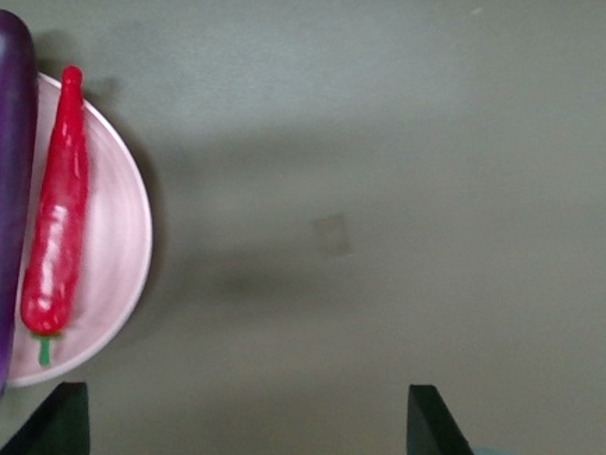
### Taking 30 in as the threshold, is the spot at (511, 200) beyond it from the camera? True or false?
False

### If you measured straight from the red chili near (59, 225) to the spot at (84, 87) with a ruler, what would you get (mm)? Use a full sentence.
The red chili near (59, 225) and the spot at (84, 87) sit about 88 mm from each other.

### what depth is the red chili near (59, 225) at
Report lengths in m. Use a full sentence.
Seen from the camera, the red chili near (59, 225) lies at a depth of 0.312 m.

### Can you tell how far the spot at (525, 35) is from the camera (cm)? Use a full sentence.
Seen from the camera, the spot at (525, 35) lies at a depth of 34.7 cm.

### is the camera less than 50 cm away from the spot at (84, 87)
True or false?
True

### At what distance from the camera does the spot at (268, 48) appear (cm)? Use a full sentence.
The distance from the camera to the spot at (268, 48) is 33.2 cm.

